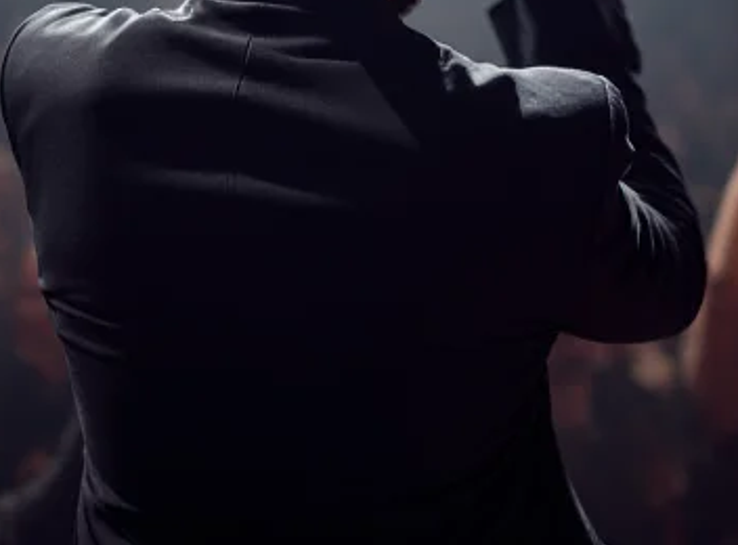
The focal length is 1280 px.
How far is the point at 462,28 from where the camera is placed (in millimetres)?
5584

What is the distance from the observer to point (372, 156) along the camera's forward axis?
0.72 metres

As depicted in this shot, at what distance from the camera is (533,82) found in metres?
0.76

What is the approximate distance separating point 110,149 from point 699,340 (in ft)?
6.57

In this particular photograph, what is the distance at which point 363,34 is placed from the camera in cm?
75

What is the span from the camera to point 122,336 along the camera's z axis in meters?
0.77

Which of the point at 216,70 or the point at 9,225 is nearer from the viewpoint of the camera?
the point at 216,70

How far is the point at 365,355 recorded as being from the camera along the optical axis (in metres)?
0.75

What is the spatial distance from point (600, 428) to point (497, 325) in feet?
6.56

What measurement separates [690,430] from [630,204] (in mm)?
1921

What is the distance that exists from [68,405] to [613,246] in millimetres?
2258

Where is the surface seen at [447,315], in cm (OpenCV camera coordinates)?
(4, 2, 75)

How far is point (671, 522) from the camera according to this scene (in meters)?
2.66

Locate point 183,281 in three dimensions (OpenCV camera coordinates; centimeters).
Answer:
(-11, 1, 74)

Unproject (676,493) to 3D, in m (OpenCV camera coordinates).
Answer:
(0.61, 0.44, 2.64)

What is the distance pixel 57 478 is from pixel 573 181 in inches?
58.1

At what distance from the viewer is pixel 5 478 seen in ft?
9.25

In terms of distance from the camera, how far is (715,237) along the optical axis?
2.32 m

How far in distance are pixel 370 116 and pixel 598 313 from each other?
0.19 meters

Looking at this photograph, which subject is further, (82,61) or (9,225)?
(9,225)
